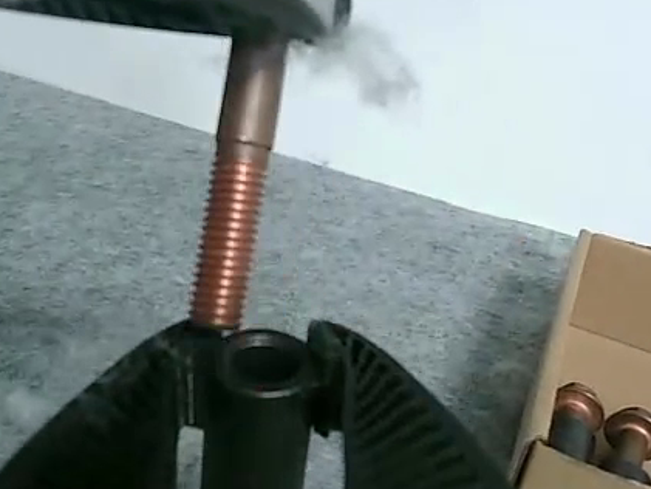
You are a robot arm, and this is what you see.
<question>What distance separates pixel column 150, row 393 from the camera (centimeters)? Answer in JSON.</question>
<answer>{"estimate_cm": 10.3}</answer>
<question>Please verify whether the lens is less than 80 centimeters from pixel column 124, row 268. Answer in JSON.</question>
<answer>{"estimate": true}</answer>
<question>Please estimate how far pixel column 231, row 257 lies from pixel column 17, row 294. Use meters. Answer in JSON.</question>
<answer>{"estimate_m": 0.210}</answer>
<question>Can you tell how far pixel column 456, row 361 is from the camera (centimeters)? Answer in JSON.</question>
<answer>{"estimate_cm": 30.6}</answer>
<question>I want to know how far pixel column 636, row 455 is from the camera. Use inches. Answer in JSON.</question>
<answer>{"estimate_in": 10.2}</answer>
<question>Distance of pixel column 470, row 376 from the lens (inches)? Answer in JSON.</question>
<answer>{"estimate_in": 11.8}</answer>
